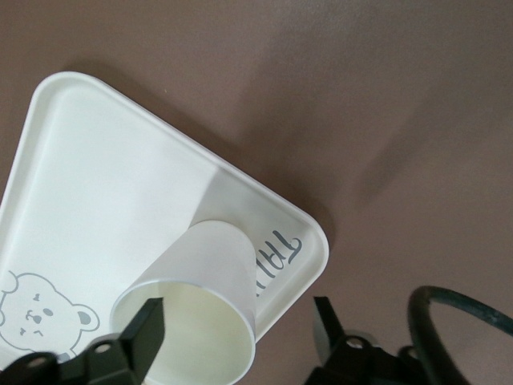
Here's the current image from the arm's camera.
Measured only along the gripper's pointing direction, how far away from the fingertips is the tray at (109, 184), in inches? Still 2.7 inches.
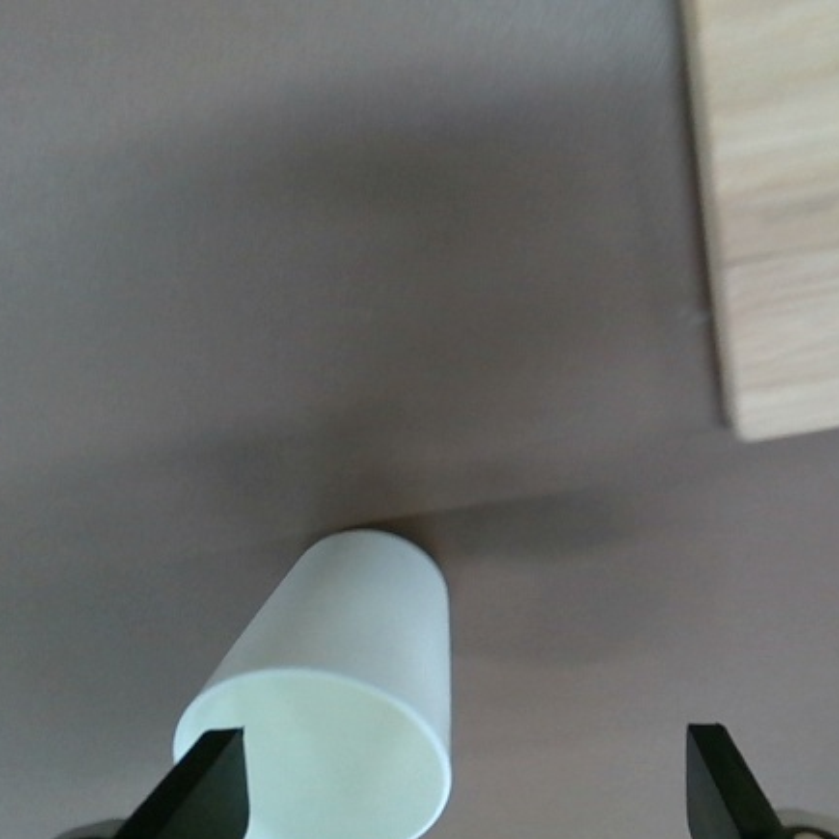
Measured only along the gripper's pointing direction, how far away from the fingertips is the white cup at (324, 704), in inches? Still 3.5 inches.
